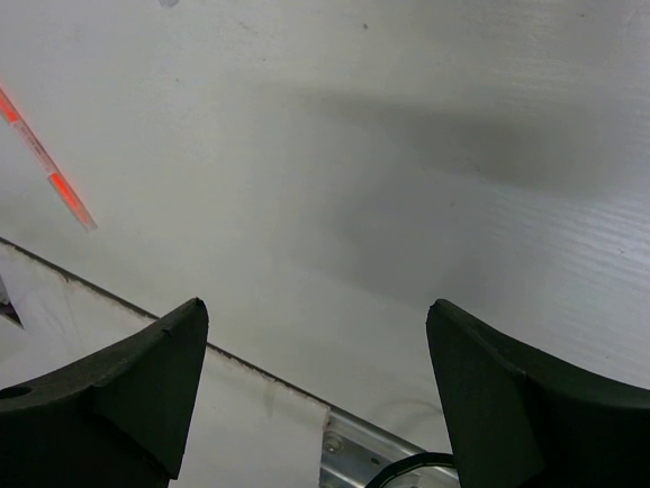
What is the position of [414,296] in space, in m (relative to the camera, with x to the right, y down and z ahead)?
(0.047, 0.027, 0.232)

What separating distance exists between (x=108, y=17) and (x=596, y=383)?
0.956 feet

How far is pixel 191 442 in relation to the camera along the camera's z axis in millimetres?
433

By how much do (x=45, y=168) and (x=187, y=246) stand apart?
15.0cm

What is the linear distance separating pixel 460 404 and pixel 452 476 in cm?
19.2

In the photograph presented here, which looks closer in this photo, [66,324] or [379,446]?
[379,446]

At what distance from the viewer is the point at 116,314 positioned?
39.5 centimetres

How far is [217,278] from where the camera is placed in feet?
1.01

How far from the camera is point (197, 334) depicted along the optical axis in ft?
0.45

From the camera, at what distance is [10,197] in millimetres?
407

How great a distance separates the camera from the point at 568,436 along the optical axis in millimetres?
65

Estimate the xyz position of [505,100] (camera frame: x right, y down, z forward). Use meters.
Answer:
(0.070, -0.056, 0.171)

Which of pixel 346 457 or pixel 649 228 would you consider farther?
pixel 346 457

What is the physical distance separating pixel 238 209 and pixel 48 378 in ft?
0.62

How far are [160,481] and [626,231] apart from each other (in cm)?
18.0

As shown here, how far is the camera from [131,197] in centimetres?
31.5

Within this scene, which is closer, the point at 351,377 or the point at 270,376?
the point at 351,377

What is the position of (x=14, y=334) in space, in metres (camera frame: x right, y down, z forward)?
(-0.395, 0.115, 0.556)

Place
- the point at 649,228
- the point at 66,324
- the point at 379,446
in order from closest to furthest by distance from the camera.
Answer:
the point at 649,228, the point at 379,446, the point at 66,324

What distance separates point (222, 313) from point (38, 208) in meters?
0.21

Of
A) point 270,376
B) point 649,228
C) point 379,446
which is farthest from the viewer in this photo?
point 270,376

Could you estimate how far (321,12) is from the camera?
0.19 meters

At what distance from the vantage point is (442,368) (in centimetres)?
13.1
